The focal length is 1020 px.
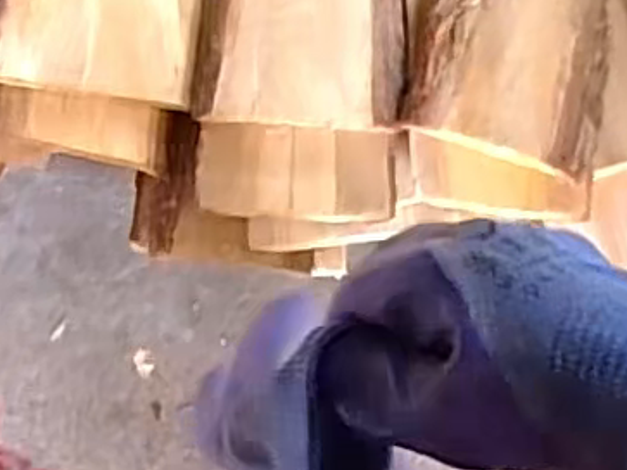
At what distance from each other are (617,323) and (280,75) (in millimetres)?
820

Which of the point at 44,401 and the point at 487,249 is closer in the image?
the point at 487,249

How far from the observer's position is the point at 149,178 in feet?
3.603

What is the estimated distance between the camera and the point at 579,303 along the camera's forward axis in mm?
318

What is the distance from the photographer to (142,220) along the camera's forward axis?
3.600 ft

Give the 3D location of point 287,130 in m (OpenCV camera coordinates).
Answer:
(-0.029, -0.111, 1.077)

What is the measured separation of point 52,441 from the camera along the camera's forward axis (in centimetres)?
138.4

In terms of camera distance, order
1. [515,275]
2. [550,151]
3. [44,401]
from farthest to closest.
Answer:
[44,401] > [550,151] > [515,275]

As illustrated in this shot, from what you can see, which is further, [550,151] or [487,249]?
[550,151]

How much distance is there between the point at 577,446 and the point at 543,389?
0.70 inches

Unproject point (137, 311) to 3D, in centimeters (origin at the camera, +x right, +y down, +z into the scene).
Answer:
(-24.7, 10.7, 142.0)

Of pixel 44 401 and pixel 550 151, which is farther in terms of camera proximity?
pixel 44 401

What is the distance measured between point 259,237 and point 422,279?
29.25 inches

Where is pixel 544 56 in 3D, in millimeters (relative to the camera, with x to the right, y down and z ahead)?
(239, -189, 1099)

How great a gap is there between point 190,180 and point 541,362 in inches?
32.67

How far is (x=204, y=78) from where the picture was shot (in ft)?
3.587

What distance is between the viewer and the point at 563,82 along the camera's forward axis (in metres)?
1.092

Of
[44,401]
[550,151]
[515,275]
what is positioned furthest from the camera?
[44,401]

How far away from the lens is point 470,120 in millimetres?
1076

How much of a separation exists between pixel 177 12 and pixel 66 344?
0.529 meters

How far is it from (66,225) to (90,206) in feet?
0.155

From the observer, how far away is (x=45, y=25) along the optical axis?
105.1cm

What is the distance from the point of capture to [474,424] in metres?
0.322
